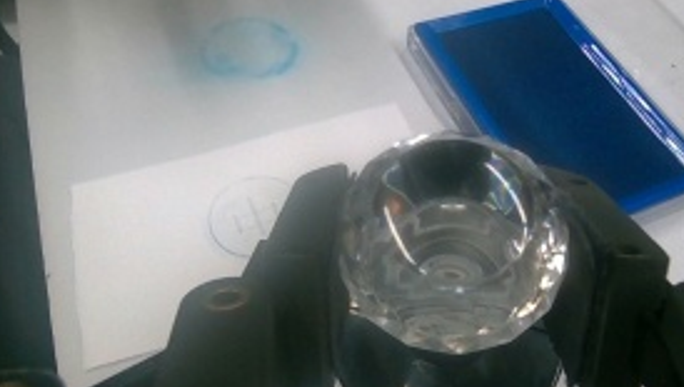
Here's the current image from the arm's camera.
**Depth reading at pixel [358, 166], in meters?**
Estimated at 0.24 meters.

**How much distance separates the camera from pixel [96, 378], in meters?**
Pixel [96, 378] sits about 0.19 meters away.

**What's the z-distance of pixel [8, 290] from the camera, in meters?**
The depth is 0.22 meters.

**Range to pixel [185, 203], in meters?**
Roughly 0.23 meters from the viewpoint.

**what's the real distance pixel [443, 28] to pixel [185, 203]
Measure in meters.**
I'd say 0.15 meters.

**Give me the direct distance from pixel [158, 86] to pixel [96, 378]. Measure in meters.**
~0.14 meters

